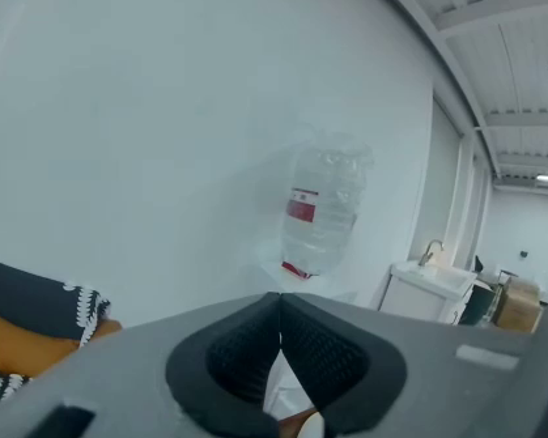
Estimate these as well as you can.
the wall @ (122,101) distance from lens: 489 mm.
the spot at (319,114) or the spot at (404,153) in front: The spot at (319,114).
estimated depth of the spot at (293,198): 690 mm.
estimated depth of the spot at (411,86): 1094 mm.
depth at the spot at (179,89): 557 mm.
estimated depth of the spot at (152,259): 650 mm.
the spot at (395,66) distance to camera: 977 mm.
